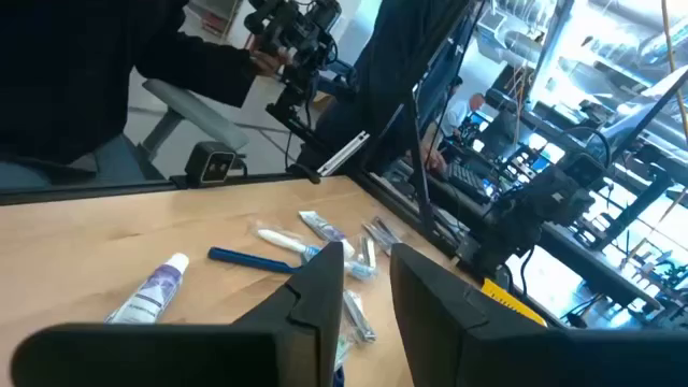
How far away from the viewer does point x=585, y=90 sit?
138.8 inches.
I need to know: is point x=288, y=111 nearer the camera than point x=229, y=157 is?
No.
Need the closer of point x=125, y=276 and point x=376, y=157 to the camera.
Point x=125, y=276.
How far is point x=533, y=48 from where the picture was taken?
141.6 inches.
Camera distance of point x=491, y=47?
147.9 inches.
